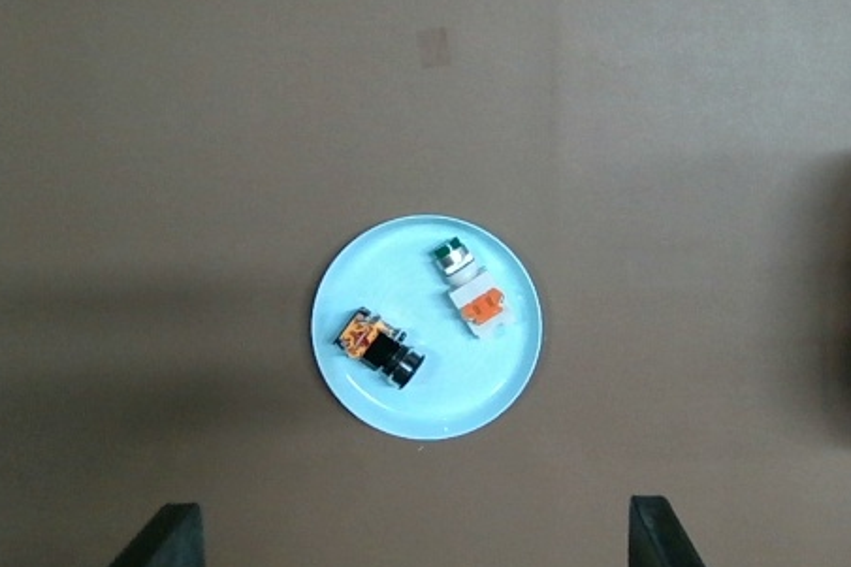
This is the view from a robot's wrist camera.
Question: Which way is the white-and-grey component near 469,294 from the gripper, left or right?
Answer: Right.

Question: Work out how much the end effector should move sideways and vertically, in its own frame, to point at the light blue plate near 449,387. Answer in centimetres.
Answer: 0.7 cm left / 9.8 cm down.

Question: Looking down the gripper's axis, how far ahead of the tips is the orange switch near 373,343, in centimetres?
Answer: 40.8 cm.

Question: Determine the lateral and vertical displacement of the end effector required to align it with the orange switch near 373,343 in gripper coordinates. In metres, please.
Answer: 0.066 m left / 0.056 m down.

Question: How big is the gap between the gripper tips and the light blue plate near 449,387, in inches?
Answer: 17.5 in.

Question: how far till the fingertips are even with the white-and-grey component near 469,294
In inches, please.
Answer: 15.9 in.

